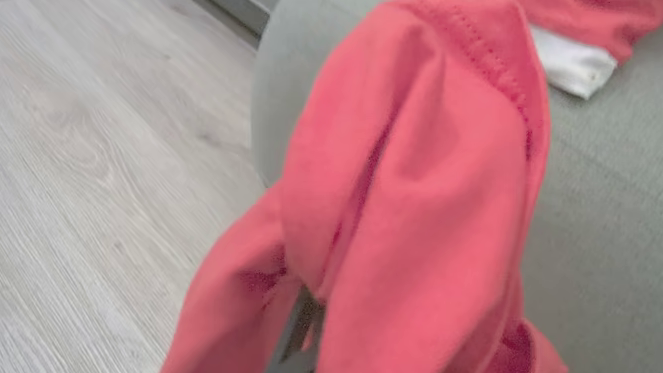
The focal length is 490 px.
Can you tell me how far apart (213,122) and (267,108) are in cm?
33.2

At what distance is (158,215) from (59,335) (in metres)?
0.197

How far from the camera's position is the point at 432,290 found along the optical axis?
8.2cm

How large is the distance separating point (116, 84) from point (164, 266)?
0.407 meters

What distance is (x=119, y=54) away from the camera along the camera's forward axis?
3.090ft

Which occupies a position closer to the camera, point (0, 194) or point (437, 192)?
point (437, 192)

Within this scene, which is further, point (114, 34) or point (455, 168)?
point (114, 34)

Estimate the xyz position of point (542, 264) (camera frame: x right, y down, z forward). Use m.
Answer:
(0.151, 0.056, 0.338)

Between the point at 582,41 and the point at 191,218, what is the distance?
20.64 inches

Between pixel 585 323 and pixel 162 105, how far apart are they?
0.735 metres

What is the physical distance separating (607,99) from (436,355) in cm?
32.7

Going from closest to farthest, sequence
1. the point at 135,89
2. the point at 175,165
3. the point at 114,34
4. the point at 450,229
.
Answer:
the point at 450,229, the point at 175,165, the point at 135,89, the point at 114,34

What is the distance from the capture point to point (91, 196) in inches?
27.12

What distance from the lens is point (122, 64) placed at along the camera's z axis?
0.920 metres

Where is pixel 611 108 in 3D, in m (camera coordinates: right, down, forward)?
(0.195, -0.055, 0.333)

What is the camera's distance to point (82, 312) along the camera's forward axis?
561 mm

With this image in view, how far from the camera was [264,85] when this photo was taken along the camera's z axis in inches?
20.47

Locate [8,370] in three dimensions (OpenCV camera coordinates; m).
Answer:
(-0.336, 0.191, 0.504)

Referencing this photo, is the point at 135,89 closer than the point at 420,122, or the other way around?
the point at 420,122

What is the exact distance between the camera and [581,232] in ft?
1.039

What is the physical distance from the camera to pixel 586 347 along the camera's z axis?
0.334 metres

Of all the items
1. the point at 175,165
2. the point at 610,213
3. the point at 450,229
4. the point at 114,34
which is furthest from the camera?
the point at 114,34

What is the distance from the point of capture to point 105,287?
1.933 ft
